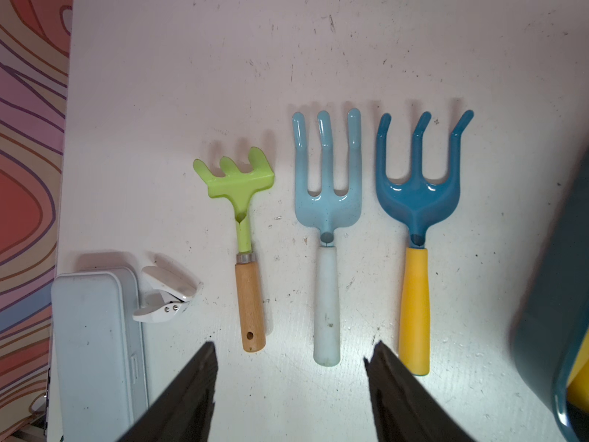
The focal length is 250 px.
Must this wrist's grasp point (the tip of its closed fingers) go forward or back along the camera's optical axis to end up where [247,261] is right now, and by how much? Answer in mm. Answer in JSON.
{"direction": "forward", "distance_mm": 146}

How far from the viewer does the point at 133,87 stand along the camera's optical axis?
27.5 centimetres

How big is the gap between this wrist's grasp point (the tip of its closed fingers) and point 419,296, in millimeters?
162

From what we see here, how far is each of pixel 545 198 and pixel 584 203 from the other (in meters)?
0.037

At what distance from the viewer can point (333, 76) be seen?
0.781 feet

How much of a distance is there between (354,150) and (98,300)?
29.7cm

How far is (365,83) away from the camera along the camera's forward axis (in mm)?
233

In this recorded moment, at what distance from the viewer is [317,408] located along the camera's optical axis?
0.824 feet

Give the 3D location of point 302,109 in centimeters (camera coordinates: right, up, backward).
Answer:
(0.8, 10.3, -24.4)

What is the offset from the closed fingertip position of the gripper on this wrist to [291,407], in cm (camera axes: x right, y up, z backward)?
(-0.2, -12.9, -16.0)

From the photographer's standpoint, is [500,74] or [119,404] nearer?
[500,74]

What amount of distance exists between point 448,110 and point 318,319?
0.213 metres

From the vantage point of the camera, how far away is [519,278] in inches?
8.60

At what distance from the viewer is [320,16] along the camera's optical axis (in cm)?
23.9

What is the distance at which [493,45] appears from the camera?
0.708ft

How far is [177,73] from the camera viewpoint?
26.5cm

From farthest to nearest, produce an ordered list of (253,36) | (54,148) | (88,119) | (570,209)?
(54,148) > (88,119) > (253,36) > (570,209)

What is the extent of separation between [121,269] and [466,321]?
0.350 metres

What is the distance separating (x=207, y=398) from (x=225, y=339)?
0.643 ft

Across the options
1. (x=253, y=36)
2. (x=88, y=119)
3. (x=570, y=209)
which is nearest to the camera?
(x=570, y=209)

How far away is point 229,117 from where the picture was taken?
0.257m

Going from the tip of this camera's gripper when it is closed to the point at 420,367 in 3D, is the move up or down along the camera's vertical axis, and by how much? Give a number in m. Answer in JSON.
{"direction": "down", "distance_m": 0.068}

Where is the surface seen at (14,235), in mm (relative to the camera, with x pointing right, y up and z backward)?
(-357, -18, -310)

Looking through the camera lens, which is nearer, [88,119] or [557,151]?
[557,151]

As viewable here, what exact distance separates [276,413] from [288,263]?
0.147 metres

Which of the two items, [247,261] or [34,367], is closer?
[247,261]

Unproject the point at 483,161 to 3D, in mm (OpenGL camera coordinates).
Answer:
(167, 50, -220)
